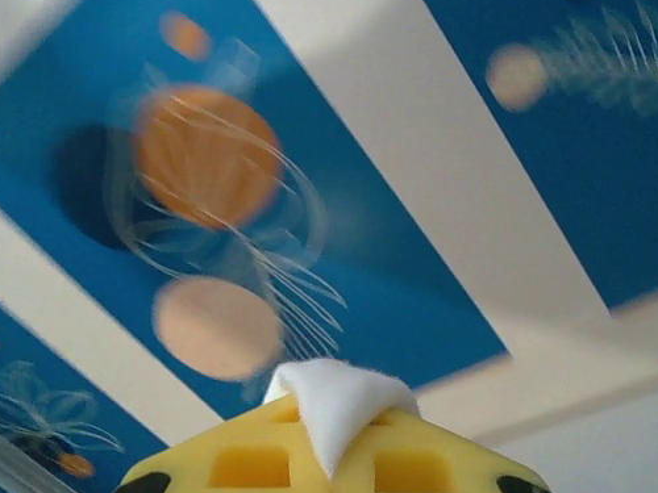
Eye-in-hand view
the spot at pixel (559, 143) distance from viewpoint ... 50.3cm
camera depth of the spot at pixel (105, 143) ... 55.6cm
camera-to-spot at pixel (221, 317) distance ... 66.8cm
the spot at pixel (221, 317) ↔ the spot at pixel (188, 239) distance ... 11.8cm
nearer of the spot at pixel (188, 239) and the spot at pixel (413, 20) ... the spot at pixel (413, 20)
distance between the spot at pixel (105, 143) and the spot at pixel (559, 143) ... 47.2cm
